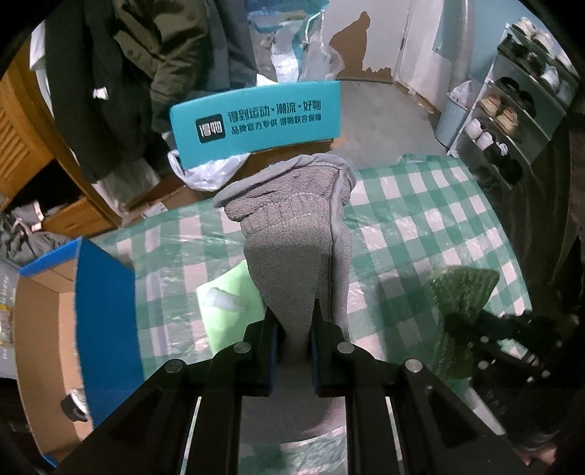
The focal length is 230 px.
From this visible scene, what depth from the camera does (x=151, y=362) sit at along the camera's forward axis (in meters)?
0.204

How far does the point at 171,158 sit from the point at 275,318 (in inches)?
17.29

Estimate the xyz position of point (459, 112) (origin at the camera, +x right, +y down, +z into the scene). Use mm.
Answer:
(839, -667, 727)

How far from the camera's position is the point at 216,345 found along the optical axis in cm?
22.0

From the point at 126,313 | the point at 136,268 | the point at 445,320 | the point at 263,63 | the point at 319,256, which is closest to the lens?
the point at 319,256

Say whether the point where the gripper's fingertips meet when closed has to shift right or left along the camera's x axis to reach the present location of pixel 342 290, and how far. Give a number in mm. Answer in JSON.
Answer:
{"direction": "right", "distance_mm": 30}

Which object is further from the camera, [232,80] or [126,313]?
[232,80]

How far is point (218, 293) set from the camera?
0.785 ft

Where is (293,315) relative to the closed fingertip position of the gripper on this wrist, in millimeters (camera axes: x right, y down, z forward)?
(1, -4, -36)

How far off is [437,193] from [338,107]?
26.7 centimetres

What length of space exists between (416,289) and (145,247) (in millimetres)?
377

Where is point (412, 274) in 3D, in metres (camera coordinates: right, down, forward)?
(0.167, 0.040, 0.275)

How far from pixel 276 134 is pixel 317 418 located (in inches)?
17.71

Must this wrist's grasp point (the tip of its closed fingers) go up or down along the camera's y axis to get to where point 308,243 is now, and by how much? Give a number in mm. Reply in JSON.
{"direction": "up", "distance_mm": 36}

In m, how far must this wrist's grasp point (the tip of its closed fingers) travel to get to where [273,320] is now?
0.039

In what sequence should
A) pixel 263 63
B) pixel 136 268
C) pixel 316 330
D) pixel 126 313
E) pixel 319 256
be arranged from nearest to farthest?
pixel 316 330
pixel 319 256
pixel 126 313
pixel 136 268
pixel 263 63

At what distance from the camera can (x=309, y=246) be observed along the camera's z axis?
0.352 ft

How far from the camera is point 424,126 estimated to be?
3.396 ft

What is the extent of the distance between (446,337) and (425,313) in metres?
0.119

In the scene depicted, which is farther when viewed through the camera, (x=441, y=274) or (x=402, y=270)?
(x=402, y=270)

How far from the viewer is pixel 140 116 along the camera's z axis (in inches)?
13.76

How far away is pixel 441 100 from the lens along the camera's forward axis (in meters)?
1.030

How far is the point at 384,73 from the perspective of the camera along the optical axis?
1212mm

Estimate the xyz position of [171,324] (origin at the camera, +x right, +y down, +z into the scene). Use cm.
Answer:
(-13.8, 9.0, 22.2)

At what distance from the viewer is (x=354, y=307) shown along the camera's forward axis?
0.846 ft

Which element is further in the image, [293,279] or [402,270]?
[402,270]

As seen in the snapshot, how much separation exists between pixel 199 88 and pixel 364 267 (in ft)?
1.443
